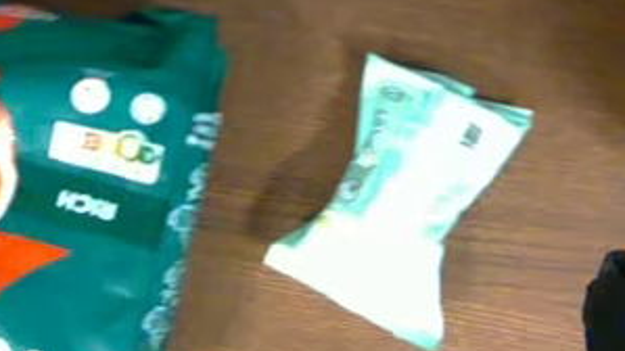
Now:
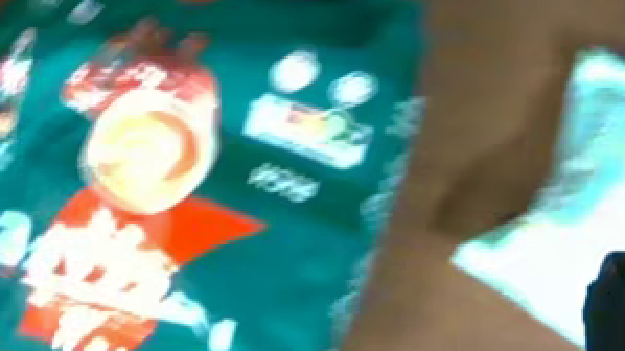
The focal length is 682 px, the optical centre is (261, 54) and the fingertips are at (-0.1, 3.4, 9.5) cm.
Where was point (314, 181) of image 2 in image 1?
[112, 204]
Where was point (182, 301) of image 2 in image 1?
out of view
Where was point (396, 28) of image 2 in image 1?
[189, 47]
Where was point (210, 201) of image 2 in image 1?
[11, 233]
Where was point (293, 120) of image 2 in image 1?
[89, 144]
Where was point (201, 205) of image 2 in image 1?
[3, 238]
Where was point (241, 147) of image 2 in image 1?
[38, 176]
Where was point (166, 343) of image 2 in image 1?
out of view
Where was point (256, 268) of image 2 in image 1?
[63, 294]
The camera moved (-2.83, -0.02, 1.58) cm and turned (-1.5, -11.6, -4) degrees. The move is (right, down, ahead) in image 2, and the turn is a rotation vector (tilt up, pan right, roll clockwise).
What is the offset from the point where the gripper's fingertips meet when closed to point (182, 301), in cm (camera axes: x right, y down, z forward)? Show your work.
In image 1: out of view, so can't triangulate
Depth by eye ≈ 28.7 cm
Right of the camera = (x − centre x) × depth ÷ focal length = (182 − 261) × 28.7 ÷ 682 = -3.3 cm
Down from the camera = (y − centre y) × depth ÷ focal length = (301 − 54) × 28.7 ÷ 682 = 10.4 cm
From the fingertips = (right, down, depth) − fingertips = (-3.3, 10.4, 28.7) − (-0.1, 3.4, 9.5) = (-3.2, 7.0, 19.2) cm
Between the fingers? no
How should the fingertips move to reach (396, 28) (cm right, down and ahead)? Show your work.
In image 1: (189, 47)
Lens distortion: small
Corrected for the turn = (189, 47) rotated by (1.5, 11.6, 4) degrees = (329, 29)
Shift in x = 329 − 396 = -67 px
Pixels from centre = 329 − 261 = 68 px
Depth = (focal length × move right − pixels from centre × move ahead) ÷ shift = (682 × (-2.83) − 68 × 1.58) ÷ (-67) = (-1930.06 − 107.44) ÷ (-67) = -2037.5 ÷ (-67) = 30.4 cm
Right of the camera = (x − centre x) × depth ÷ focal length = (396 − 261) × 30.4 ÷ 682 = 6.0 cm
Down from the camera = (y − centre y) × depth ÷ focal length = (28 − 54) × 30.4 ÷ 682 = -1.2 cm
From the fingertips = (right, down, depth) − fingertips = (6.0, -1.2, 30.4) − (-0.1, 3.4, 9.5) = (6.1, -4.6, 20.9) cm
Between the fingers? no
